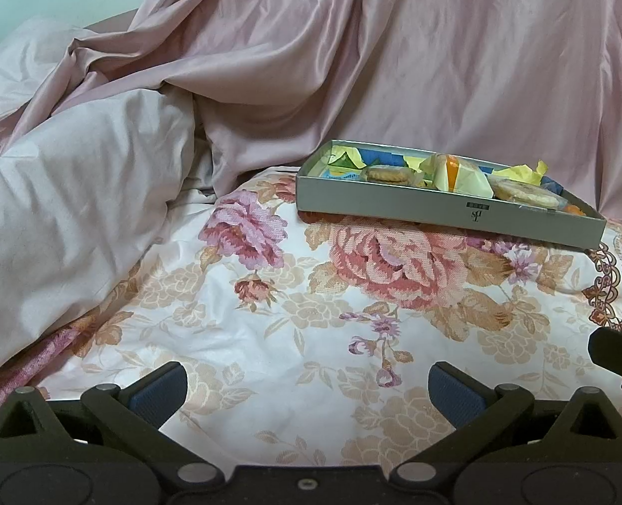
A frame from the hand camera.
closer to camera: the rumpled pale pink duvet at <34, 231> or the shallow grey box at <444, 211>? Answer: the rumpled pale pink duvet
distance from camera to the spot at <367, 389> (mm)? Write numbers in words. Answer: two hundred sixty-eight millimetres
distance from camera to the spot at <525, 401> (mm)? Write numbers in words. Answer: seventy-five millimetres
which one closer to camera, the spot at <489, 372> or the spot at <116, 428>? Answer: the spot at <116, 428>
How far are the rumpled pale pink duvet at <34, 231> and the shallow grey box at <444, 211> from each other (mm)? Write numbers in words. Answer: three hundred seventy-one millimetres
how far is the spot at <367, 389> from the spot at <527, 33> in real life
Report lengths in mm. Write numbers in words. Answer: six hundred forty-three millimetres
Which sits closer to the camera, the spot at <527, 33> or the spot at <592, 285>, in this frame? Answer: the spot at <592, 285>
